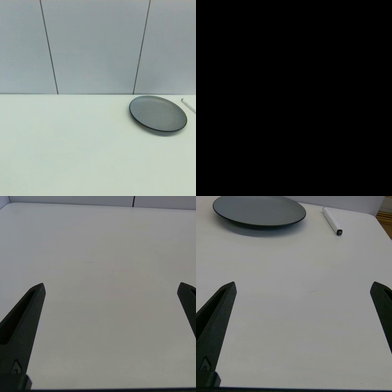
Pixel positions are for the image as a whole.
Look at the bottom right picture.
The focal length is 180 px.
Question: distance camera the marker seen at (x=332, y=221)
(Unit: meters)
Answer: 0.462 m.

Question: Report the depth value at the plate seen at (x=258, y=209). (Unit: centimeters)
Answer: 46.1 cm.

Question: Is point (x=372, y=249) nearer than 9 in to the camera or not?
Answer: No.

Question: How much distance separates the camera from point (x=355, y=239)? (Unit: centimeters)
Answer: 42.8 cm.

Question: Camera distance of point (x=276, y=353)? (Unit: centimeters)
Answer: 18.3 cm.

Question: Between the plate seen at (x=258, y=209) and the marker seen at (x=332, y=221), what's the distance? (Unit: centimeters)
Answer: 19.5 cm.

